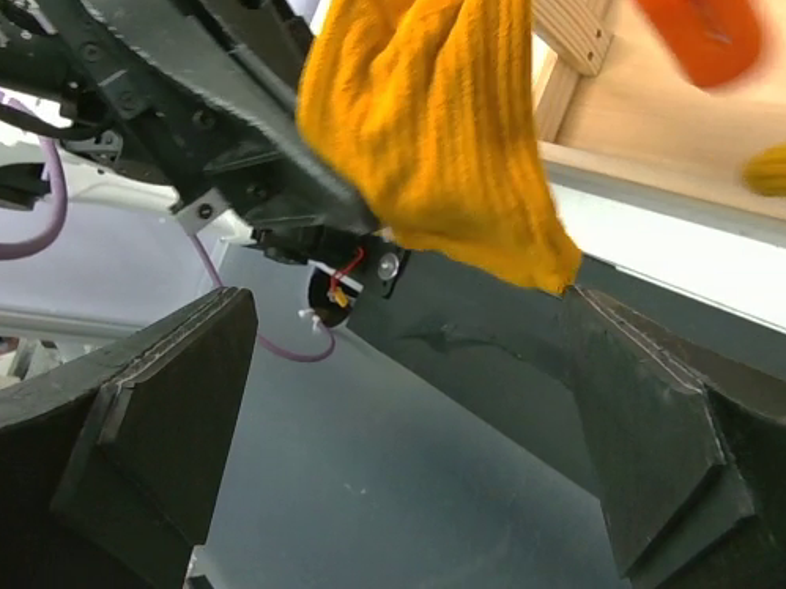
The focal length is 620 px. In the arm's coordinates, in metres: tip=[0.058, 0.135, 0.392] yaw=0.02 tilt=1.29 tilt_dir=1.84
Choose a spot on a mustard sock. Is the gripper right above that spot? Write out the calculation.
Mustard sock: at (416, 107)
Spot straight below the gripper: (766, 372)
Error right in the picture ≈ 0.020 m (as if seen from straight overhead; perspective puts the point's pixel left of the landing spot)
Error up in the picture ≈ 0.035 m
Picture right, in the arm's axes = (cos(yaw), sin(yaw)) = (cos(0.02), sin(0.02)) = (1.000, 0.020)
Picture up, in the arm's axes = (-sin(yaw), cos(yaw)) = (-0.020, 1.000)
Move = error right * picture right + error up * picture up = 0.020 * (1.000, 0.020) + 0.035 * (-0.020, 1.000) = (0.019, 0.035) m
New position = tip + move = (0.058, 0.135) + (0.019, 0.035) = (0.077, 0.170) m
Length of the move = sqrt(0.019^2 + 0.035^2) = 0.040 m
Lined up (within 0.02 m)? 0.040 >= 0.02, so no
